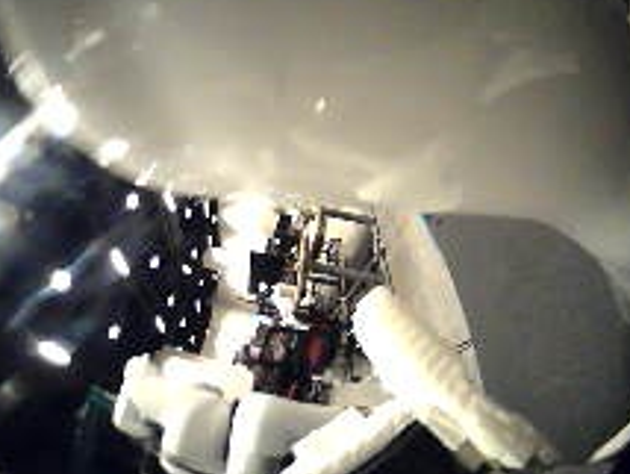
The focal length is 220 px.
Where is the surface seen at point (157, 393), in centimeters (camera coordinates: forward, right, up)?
(27.4, -25.1, -27.0)

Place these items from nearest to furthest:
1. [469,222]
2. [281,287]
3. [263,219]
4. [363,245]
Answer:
[469,222], [281,287], [363,245], [263,219]

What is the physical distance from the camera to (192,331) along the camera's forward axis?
6208 millimetres

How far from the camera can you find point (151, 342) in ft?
14.281

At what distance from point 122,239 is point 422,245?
4.406 meters

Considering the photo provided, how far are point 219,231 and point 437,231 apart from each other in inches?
268.88

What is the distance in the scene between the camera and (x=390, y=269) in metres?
1.980

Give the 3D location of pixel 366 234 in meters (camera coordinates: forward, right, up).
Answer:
(2.727, 0.633, 0.029)

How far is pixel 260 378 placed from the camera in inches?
105.88

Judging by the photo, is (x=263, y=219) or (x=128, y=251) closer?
(x=128, y=251)

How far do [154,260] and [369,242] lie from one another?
14.224 feet

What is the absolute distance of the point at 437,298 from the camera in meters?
1.290

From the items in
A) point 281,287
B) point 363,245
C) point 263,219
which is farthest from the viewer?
point 263,219

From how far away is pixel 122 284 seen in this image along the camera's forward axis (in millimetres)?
3247

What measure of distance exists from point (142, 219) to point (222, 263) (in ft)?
11.088

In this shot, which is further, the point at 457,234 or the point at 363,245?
the point at 363,245

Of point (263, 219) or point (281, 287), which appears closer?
point (281, 287)

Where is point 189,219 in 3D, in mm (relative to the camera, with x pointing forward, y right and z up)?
(5294, -3258, 407)

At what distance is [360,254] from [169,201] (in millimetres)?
4040

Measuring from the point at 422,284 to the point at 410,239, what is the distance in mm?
407

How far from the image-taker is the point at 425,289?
4.686 ft

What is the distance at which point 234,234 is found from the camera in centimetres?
639.2

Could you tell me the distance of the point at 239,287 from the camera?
6795 millimetres
